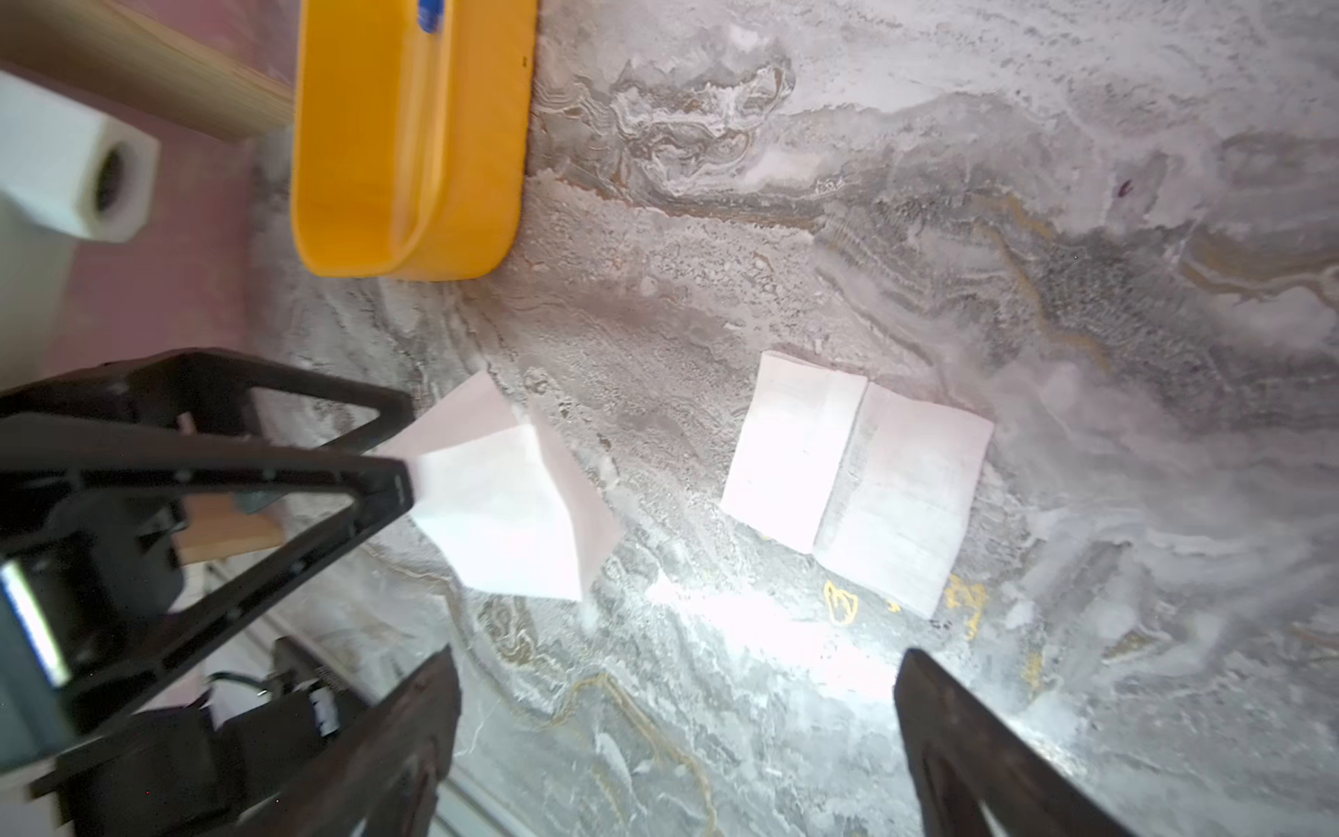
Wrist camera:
**Question:** What's the camera's distance to the yellow plastic tub in centimetres?
**Answer:** 35.2

**Question:** Whats the length of the white wipe near [806, 399]
Use centimetres.
**Answer:** 7.4

**Question:** I need the width of the white wipe near [806, 399]. Use centimetres.
**Answer:** 4.5

**Question:** How far away does the white wipe near [806, 399] sit from the point where this was shot in centimetres?
**Answer:** 20.5

